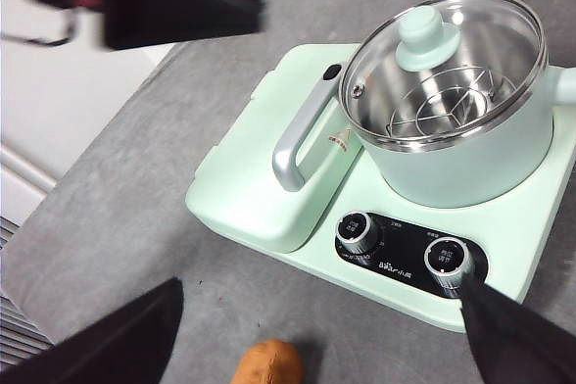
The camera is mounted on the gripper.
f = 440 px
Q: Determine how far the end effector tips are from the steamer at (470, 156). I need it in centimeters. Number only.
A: 22.3
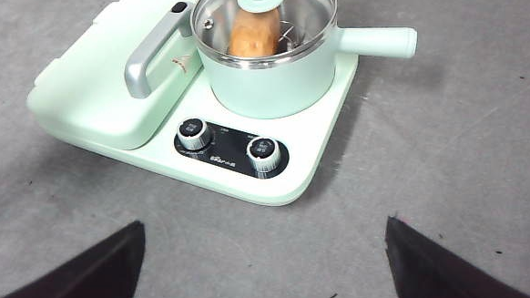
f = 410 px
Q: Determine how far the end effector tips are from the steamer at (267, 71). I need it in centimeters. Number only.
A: 29.5
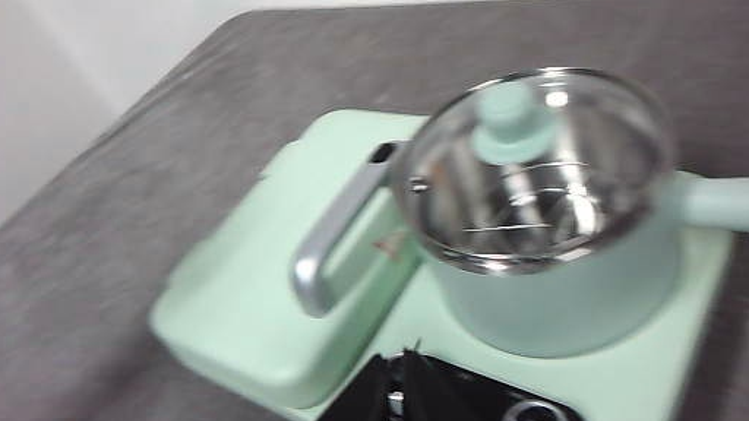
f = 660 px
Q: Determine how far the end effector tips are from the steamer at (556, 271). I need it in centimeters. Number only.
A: 22.0
